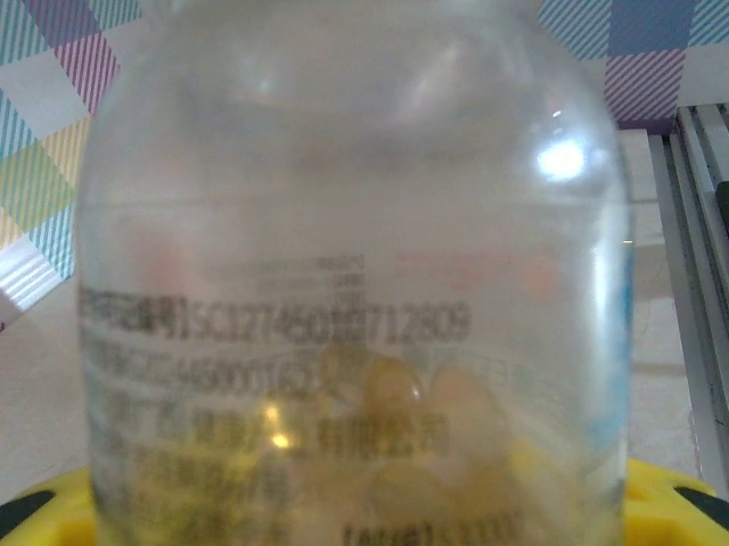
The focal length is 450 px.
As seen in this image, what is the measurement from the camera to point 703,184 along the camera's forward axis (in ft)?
1.493

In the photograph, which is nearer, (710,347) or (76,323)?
(710,347)

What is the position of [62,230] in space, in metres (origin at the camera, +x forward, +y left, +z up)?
(0.611, 0.408, 0.061)

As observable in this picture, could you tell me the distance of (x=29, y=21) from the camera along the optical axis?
1.854ft

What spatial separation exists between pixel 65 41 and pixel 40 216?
24.4 cm

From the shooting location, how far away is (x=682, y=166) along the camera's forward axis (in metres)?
0.507

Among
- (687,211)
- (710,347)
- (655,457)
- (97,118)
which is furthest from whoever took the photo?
(97,118)

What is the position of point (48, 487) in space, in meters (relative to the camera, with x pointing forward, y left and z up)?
(0.060, 0.042, -0.029)

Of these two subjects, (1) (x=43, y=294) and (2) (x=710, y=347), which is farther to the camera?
(1) (x=43, y=294)

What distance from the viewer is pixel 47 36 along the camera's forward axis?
584 millimetres

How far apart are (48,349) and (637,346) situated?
57.5 cm

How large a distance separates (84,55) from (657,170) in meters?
0.770

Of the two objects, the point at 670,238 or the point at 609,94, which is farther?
the point at 609,94

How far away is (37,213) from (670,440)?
2.330 ft

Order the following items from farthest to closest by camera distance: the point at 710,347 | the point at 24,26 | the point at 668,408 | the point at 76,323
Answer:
the point at 24,26 > the point at 76,323 > the point at 710,347 > the point at 668,408

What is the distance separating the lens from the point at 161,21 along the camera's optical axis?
738mm

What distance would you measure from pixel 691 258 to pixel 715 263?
1.9 cm

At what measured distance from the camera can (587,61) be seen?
59.7cm

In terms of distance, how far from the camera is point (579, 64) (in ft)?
1.973

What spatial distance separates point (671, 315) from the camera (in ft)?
1.103

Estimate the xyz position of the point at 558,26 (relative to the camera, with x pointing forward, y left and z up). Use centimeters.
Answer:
(58.3, -26.4, 32.7)

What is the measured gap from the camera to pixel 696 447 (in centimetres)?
26.2

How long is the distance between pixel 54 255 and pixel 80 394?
272 mm
